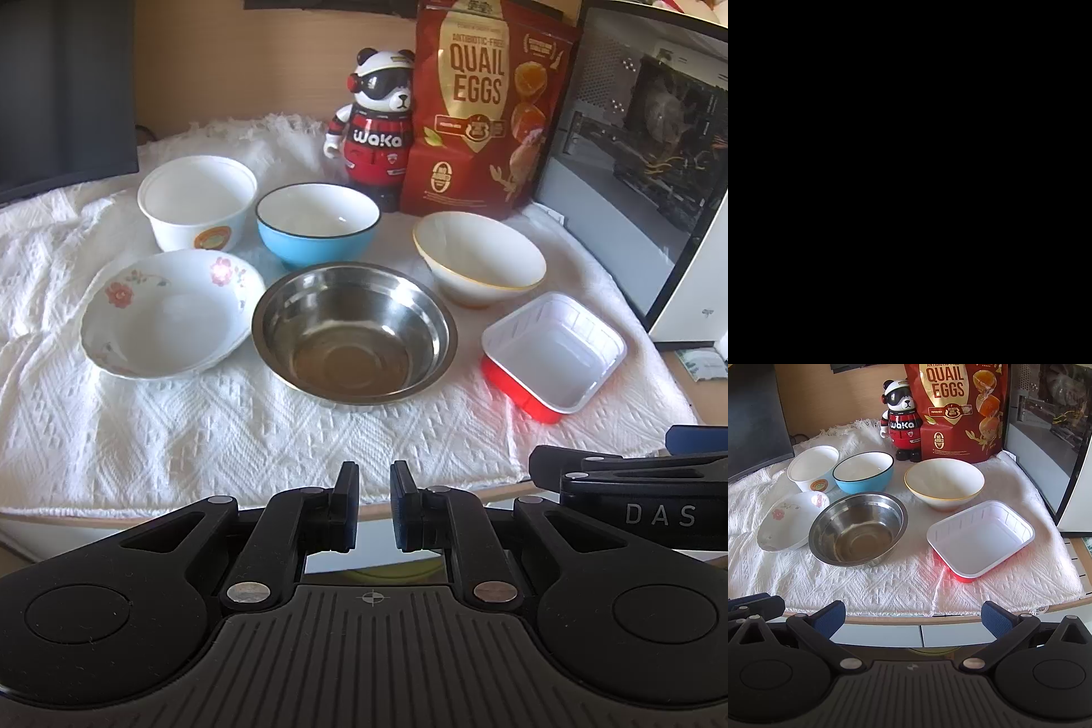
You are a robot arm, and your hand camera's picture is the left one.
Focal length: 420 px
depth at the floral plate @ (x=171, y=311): 407 millimeters.
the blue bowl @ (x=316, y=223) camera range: 497 millimeters.
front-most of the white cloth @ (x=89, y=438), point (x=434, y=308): The white cloth @ (x=89, y=438).
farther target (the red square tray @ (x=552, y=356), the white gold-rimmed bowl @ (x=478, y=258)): The white gold-rimmed bowl.
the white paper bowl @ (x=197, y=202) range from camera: 484 millimeters.
